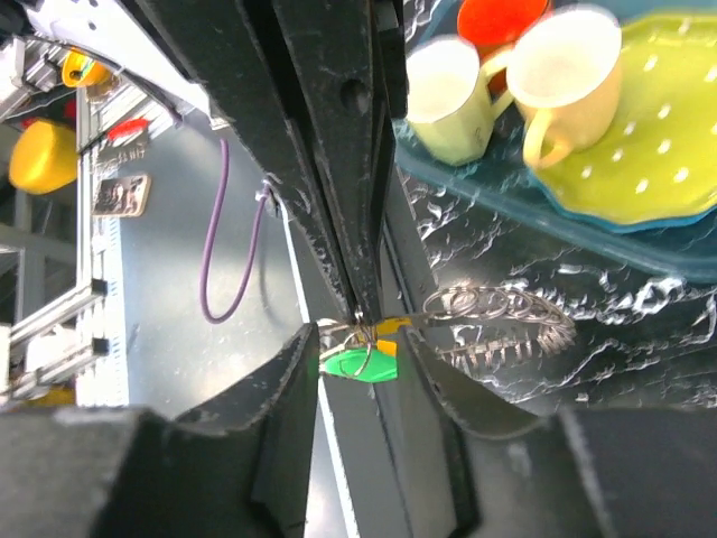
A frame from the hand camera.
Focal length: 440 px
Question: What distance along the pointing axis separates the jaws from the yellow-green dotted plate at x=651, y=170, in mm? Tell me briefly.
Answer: Around 227 mm to go.

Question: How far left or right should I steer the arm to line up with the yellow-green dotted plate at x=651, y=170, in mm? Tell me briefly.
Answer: My estimate is 252 mm to the right.

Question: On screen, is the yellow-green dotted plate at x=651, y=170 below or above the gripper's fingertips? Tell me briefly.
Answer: The yellow-green dotted plate at x=651, y=170 appears above the gripper's fingertips in the image.

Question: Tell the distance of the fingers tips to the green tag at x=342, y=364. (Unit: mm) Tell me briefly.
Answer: 28 mm.

